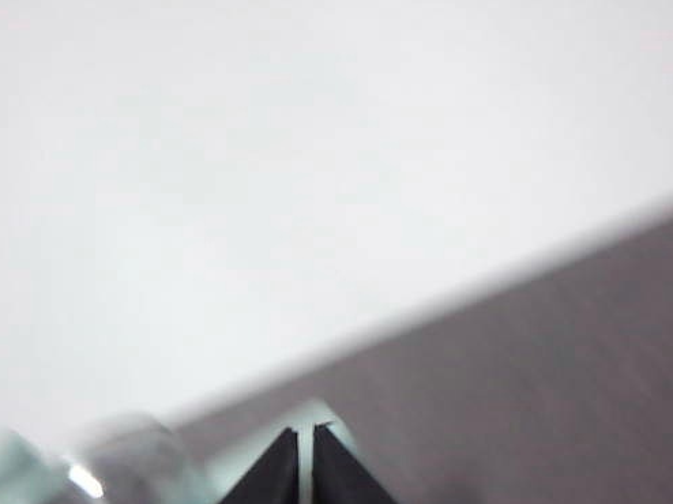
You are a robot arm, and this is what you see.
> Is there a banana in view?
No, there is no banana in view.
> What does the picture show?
A blurry view of a large white surface beside a dark grey-brown area, with a shiny rounded object, pale greenish shapes and black gripper tips along the bottom edge.
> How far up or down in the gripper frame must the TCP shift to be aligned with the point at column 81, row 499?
14.9 cm down
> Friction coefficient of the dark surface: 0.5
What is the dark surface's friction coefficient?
The dark surface's friction coefficient is 0.5.
